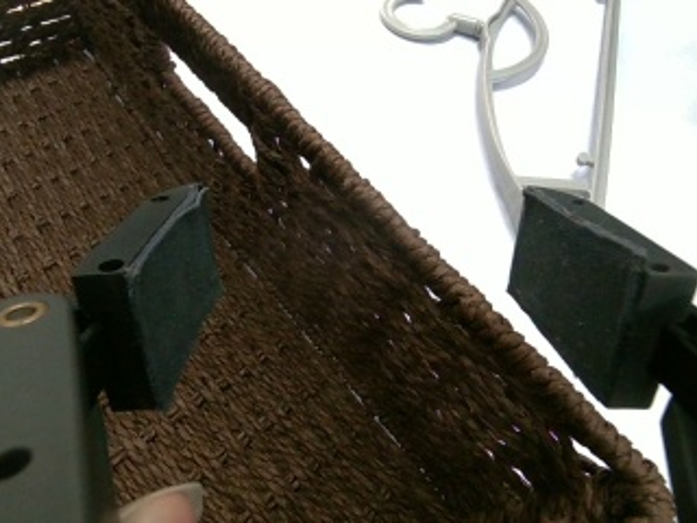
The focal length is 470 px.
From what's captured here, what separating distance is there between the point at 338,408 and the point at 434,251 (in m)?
0.117

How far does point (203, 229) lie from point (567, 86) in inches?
13.73

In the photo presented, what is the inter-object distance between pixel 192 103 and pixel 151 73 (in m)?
0.041

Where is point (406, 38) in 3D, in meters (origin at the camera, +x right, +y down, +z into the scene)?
(0.045, -0.174, 0.368)

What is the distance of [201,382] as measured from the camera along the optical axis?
0.700ft

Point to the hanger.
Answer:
(488, 105)

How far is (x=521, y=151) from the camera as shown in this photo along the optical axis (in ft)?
1.046

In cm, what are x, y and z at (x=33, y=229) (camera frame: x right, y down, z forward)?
(-16.4, -1.7, 24.1)

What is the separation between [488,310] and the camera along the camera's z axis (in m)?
0.116

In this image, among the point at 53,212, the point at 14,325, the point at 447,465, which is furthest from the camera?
the point at 53,212

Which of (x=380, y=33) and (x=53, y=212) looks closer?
(x=53, y=212)

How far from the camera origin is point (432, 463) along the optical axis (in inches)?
7.50

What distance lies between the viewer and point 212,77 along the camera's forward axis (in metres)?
0.171

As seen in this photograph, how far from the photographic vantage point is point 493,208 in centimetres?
29.0

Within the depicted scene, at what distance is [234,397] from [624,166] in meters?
0.291

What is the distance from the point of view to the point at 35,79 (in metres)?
0.297

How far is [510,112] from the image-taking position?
33.8 centimetres

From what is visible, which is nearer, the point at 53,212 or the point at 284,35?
the point at 53,212
